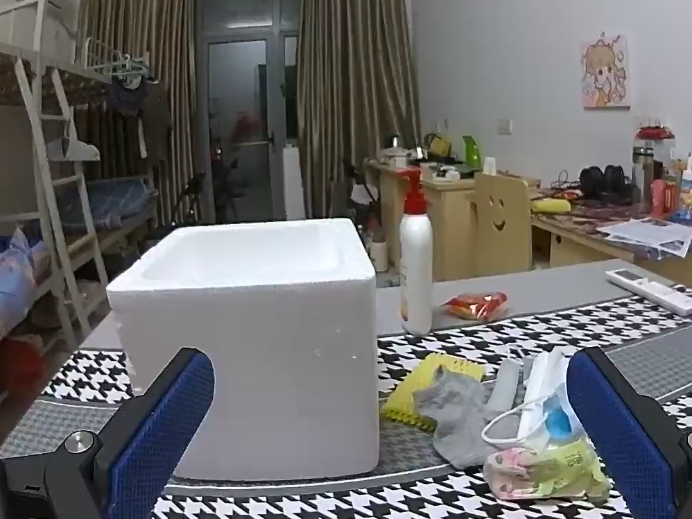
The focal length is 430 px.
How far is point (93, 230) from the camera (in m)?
1.78
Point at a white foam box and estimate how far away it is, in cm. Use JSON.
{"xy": [254, 340], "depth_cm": 24.2}
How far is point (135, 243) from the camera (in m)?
3.09
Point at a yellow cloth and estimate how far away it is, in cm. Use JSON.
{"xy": [405, 395], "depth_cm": 36.6}
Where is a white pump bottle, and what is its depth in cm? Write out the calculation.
Position in the image: (415, 260)
Edges: (416, 167), (416, 334)
Size in pixels = 334 - 167 = 167 px
Actual size: about 20.0 cm
Distance = focal length * actual size / size in pixels = 430 * 20.0 / 167 = 51.5 cm
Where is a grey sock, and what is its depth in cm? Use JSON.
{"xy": [455, 413], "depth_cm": 33.5}
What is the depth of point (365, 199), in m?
3.32
